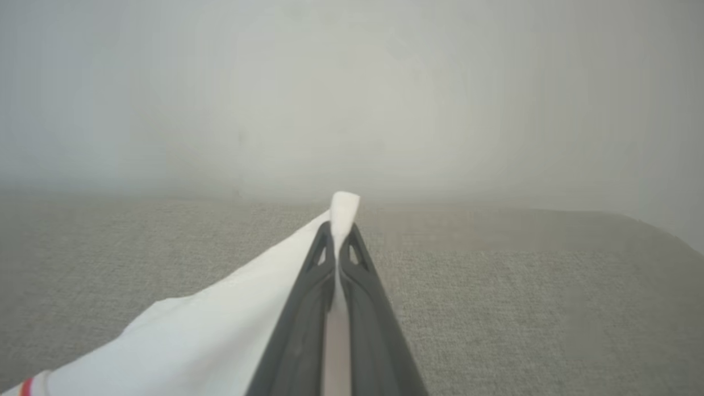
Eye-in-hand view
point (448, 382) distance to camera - 123 millimetres.
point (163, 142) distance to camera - 360 millimetres.
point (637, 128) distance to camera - 329 millimetres.
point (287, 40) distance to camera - 293 millimetres.
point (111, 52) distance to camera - 300 millimetres.
